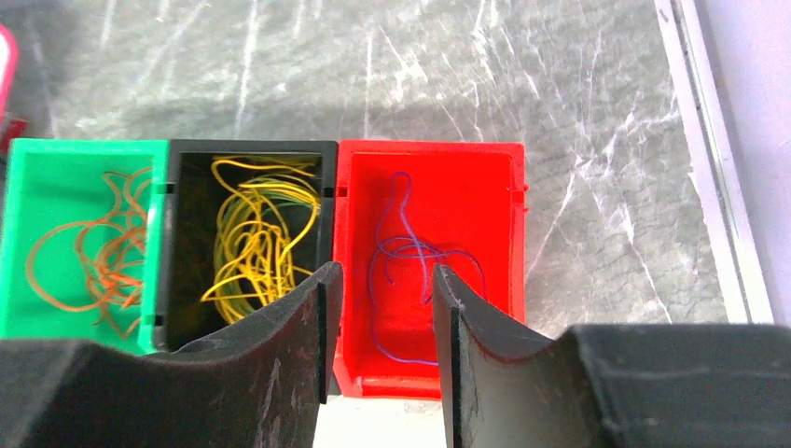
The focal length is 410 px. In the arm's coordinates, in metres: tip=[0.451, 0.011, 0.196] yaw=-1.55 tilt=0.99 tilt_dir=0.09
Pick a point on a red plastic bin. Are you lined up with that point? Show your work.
Red plastic bin: at (465, 209)
Where the gripper would land, going straight down: (419, 271)
Error right in the image: about 0.037 m
Error up in the image: about 0.049 m
Image right, in the arm's axes = (cos(yaw), sin(yaw)) = (cos(-1.55), sin(-1.55)) = (0.021, -1.000)
Image up, in the arm's axes = (-sin(yaw), cos(yaw)) = (1.000, 0.021)
Move = error right * image right + error up * image up = 0.037 * (0.021, -1.000) + 0.049 * (1.000, 0.021) = (0.050, -0.036) m
Goal = tip + move = (0.451, 0.011) + (0.050, -0.036) = (0.501, -0.025) m
Distance to move = sqrt(0.050^2 + (-0.036)^2) = 0.062 m
Lined up (within 0.02 m)? 0.062 >= 0.02, so no
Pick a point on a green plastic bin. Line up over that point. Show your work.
Green plastic bin: at (59, 193)
Where the gripper would land, going straight down: (419, 271)
Error right in the image: about -0.277 m
Error up in the image: about 0.060 m
Image right, in the arm's axes = (cos(yaw), sin(yaw)) = (cos(-1.55), sin(-1.55)) = (0.021, -1.000)
Image up, in the arm's axes = (-sin(yaw), cos(yaw)) = (1.000, 0.021)
Move = error right * image right + error up * image up = -0.277 * (0.021, -1.000) + 0.060 * (1.000, 0.021) = (0.054, 0.278) m
Goal = tip + move = (0.451, 0.011) + (0.054, 0.278) = (0.505, 0.289) m
Distance to move = sqrt(0.054^2 + 0.278^2) = 0.283 m
Lined up before the move (within 0.02 m)? 0.283 >= 0.02, so no
